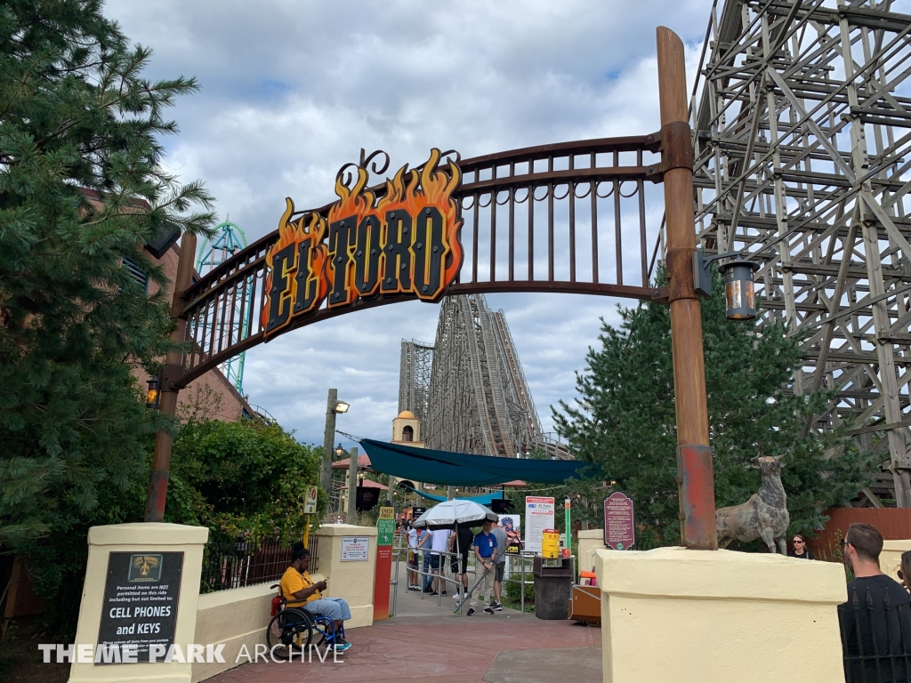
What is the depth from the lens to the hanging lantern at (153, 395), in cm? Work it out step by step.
Edges: (154, 378), (152, 409)
Actual size parallel to the image plane ~ 34.5 cm
Size in the image = sqrt((154 - 152)**2 + (409 - 378)**2) = 31 px
Focal length ~ 720 px
Distance = focal length * actual size / size in the image = 720 * 34.5 / 31 = 801.3 cm
